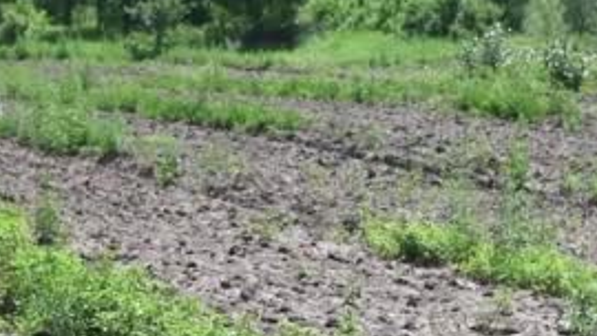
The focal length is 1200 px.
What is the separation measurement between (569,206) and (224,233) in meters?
4.42

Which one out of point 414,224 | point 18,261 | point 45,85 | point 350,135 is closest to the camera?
point 18,261

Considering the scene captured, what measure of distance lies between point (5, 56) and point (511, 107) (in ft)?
70.7

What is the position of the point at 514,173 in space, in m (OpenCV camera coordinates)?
(2.86, 0.07, 15.85)

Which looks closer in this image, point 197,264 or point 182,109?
point 197,264

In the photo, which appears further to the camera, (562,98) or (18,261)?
(562,98)

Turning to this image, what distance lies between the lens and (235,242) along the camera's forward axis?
1275 cm

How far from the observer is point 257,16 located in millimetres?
55026

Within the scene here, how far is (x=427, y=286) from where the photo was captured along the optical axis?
10950 millimetres

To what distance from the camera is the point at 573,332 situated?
367 inches

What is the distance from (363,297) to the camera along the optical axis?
1047cm

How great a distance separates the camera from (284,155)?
718 inches

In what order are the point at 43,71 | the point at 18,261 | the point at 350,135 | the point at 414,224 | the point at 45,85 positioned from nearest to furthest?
the point at 18,261, the point at 414,224, the point at 350,135, the point at 45,85, the point at 43,71

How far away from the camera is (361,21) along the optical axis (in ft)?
191

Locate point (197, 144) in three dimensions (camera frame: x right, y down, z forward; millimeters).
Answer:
(-1608, -368, 19291)

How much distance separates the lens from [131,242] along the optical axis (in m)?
12.6

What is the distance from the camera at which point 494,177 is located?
16.3 m

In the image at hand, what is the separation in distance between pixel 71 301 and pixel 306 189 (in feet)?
22.5

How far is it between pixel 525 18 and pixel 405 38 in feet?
24.7

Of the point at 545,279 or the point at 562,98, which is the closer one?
the point at 545,279

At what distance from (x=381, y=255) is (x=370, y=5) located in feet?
158

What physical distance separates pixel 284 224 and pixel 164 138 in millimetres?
5888

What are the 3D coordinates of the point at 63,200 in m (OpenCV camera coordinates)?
(-2.91, 0.40, 14.91)
